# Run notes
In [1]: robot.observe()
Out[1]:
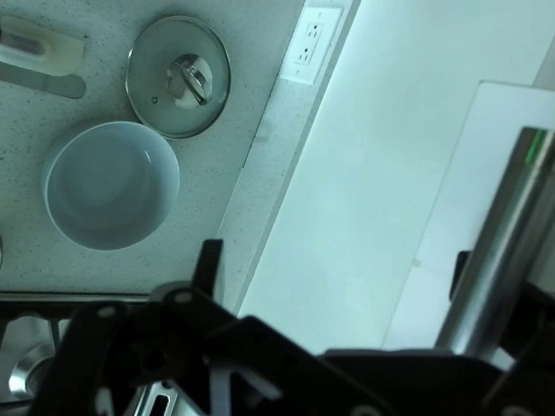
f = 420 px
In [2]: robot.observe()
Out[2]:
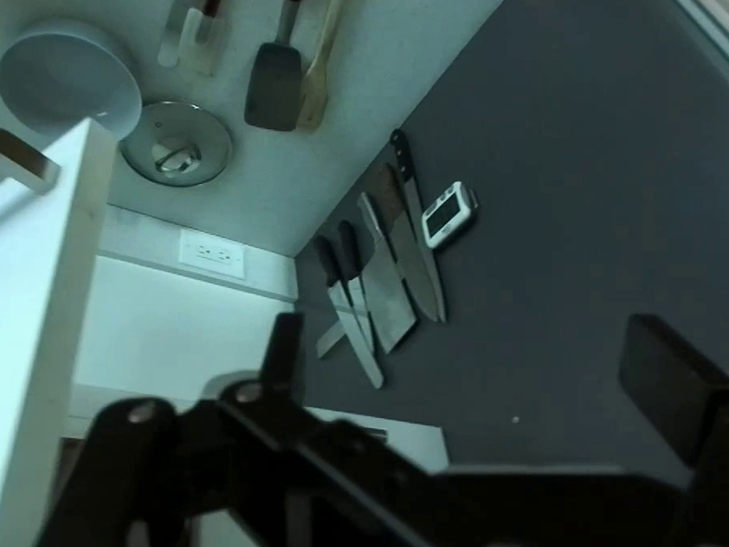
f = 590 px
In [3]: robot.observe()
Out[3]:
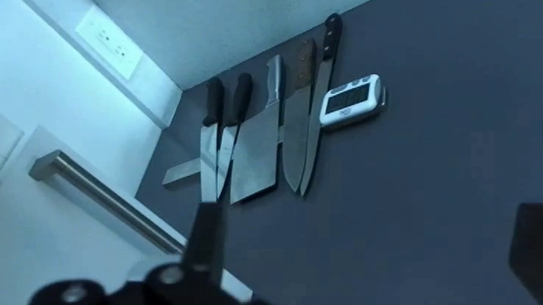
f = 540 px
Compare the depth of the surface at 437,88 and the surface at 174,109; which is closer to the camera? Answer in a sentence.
Measured from the camera, the closer of the surface at 437,88 and the surface at 174,109 is the surface at 437,88.

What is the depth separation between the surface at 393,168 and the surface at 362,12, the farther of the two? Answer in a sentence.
The range offset of the surface at 362,12 beyond the surface at 393,168 is 0.259 m.

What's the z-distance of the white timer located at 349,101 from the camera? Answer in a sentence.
The white timer located at 349,101 lies at roughly 0.685 m from the camera.

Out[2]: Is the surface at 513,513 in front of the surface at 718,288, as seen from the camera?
Yep.

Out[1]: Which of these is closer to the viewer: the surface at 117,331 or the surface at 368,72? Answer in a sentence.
Comparing how far the surface at 117,331 and the surface at 368,72 are from the camera, the nearer is the surface at 117,331.

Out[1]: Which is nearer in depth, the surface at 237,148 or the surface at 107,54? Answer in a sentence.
Looking at the surface at 237,148 and the surface at 107,54, the camera sits closer to the surface at 107,54.

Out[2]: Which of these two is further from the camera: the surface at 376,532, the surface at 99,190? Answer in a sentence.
Between the surface at 376,532 and the surface at 99,190, the object deeper in the scene is the surface at 99,190.

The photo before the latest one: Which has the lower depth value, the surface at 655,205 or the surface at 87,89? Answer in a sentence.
Of the surface at 655,205 and the surface at 87,89, the shallower in depth is the surface at 655,205.

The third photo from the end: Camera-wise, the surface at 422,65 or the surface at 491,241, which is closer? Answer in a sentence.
Between the surface at 422,65 and the surface at 491,241, the one closer to the camera is the surface at 491,241.

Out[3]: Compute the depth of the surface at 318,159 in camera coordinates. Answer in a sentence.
The surface at 318,159 is at a depth of 0.686 m.

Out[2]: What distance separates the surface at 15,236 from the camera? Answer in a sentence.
By my estimate, the surface at 15,236 is 0.280 m from the camera.

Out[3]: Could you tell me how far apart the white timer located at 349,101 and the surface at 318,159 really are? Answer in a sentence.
The vector from the white timer located at 349,101 to the surface at 318,159 has a length of 0.084 m.

